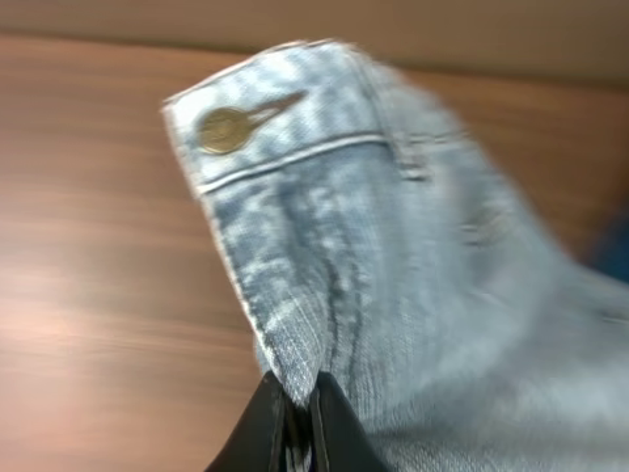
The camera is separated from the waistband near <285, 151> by 32.8 centimeters.
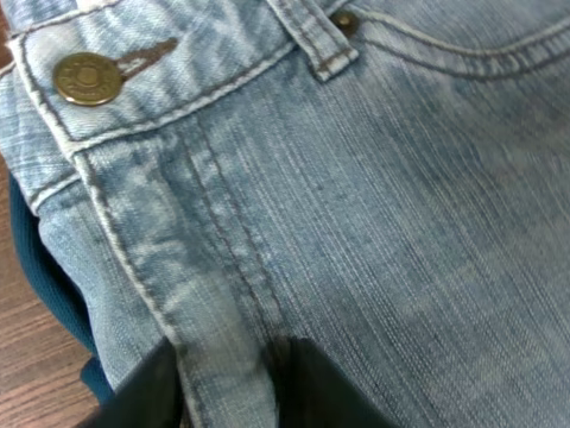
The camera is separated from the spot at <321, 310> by 9.8 centimeters.
